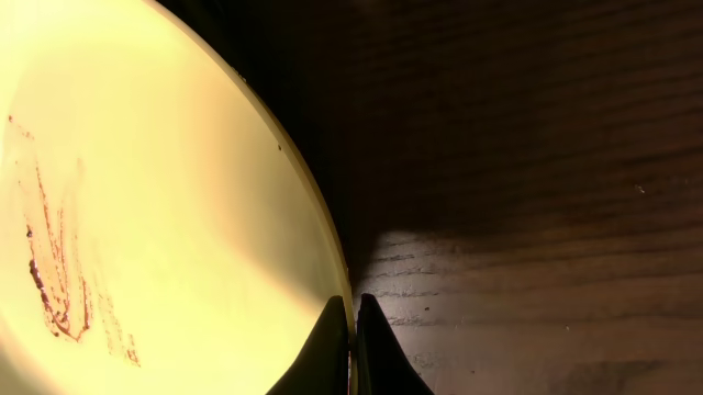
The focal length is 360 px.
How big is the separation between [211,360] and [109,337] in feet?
0.14

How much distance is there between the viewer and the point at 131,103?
10.5 cm

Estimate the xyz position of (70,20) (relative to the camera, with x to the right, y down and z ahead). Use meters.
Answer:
(-0.082, -0.052, 0.104)

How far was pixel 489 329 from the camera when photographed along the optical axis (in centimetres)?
12.1

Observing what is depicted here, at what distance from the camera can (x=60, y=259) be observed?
0.13 metres

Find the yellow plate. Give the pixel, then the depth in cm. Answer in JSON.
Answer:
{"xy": [166, 187], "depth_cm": 11.0}

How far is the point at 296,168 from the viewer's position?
9.8cm

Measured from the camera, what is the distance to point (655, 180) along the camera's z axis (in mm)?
102

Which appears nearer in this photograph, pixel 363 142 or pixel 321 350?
pixel 321 350

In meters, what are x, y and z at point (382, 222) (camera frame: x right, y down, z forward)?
(0.011, 0.009, 0.117)

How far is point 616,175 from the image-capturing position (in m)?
0.10

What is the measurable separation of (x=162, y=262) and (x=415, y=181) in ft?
0.29

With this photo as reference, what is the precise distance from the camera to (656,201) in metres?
0.10

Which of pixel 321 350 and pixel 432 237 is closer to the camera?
pixel 321 350

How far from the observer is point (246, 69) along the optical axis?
11.2 centimetres

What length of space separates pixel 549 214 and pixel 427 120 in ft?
0.16

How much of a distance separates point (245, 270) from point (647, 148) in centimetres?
12.3
